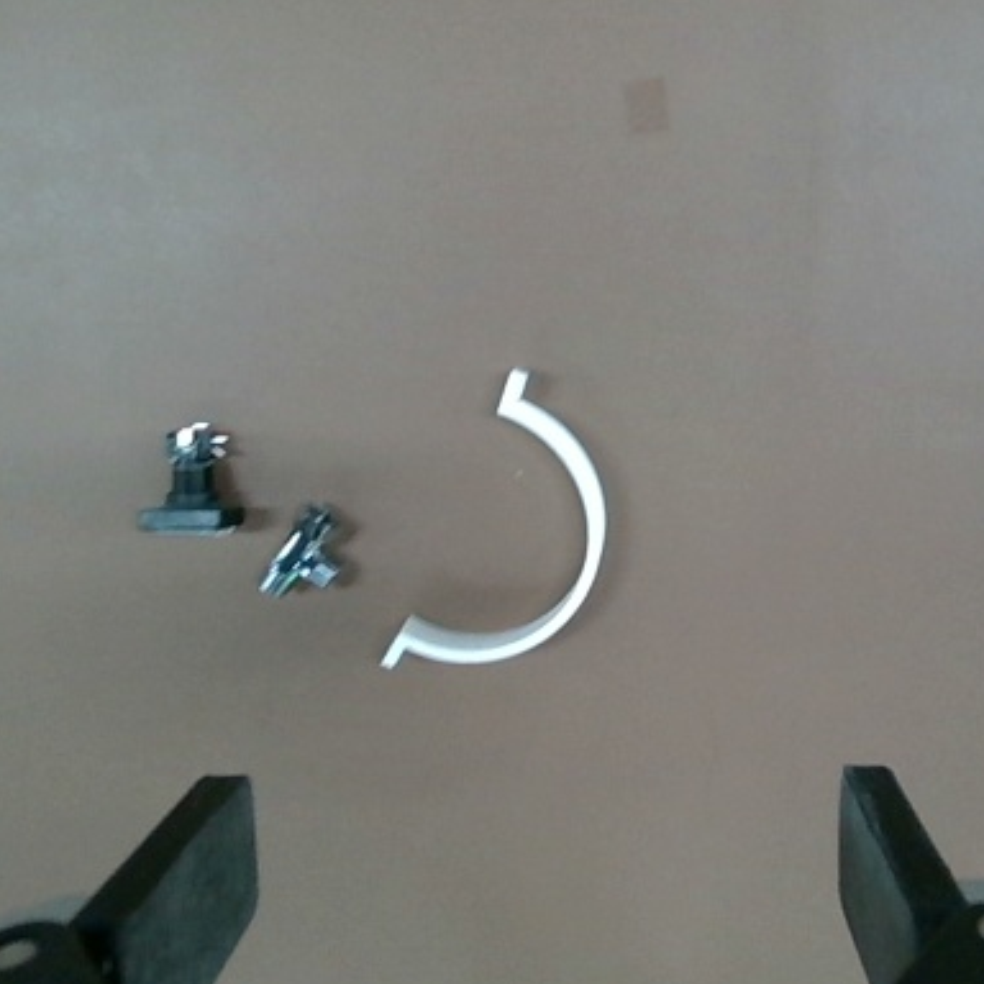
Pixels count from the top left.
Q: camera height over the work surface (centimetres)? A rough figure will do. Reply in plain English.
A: It's 58 cm up.
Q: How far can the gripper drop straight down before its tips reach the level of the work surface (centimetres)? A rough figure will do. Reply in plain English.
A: The tips are 42 cm up.
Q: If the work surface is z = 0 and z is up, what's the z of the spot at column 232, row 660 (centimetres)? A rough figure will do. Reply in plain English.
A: Its height is 0 cm.
